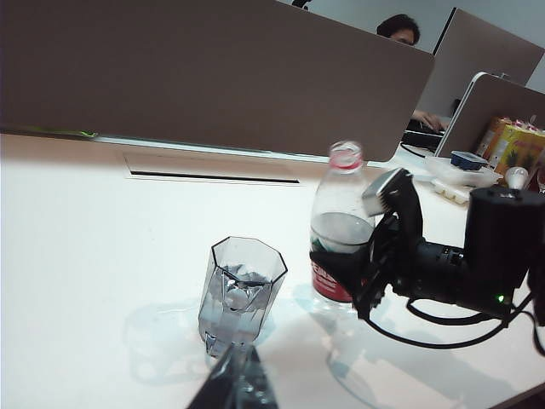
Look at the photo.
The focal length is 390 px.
In this wrist-cam shot, is the mug at (x=241, y=290) right of the fingers? True or false? -> false
The bottle at (x=340, y=213) within 7 inches of the fingers' ends? True or false? -> false
What's the approach-axis offset to the mug at (x=241, y=290) from the fingertips, in inches? Round it. -> 8
